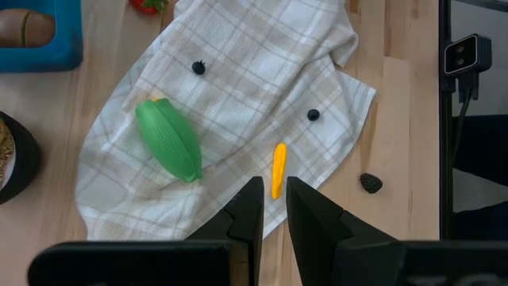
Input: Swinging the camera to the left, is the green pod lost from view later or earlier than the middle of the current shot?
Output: Later
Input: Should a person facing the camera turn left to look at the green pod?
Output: No
